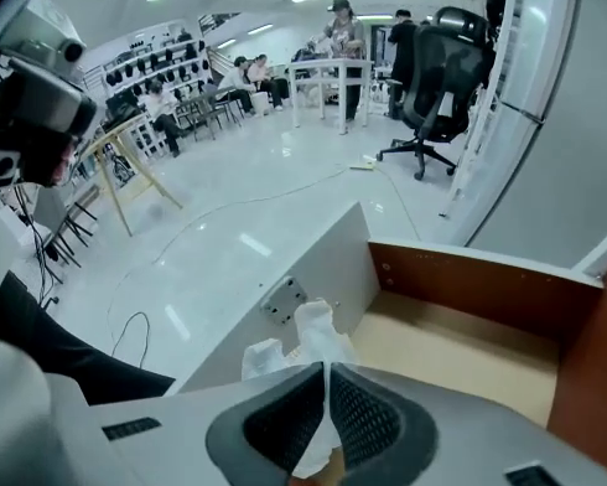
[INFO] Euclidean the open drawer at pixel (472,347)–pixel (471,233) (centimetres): 48
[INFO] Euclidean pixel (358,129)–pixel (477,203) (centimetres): 214
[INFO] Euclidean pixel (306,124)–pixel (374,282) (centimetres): 270
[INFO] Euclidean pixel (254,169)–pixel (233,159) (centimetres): 44
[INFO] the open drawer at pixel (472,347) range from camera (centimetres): 15
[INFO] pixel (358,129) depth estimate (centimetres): 211
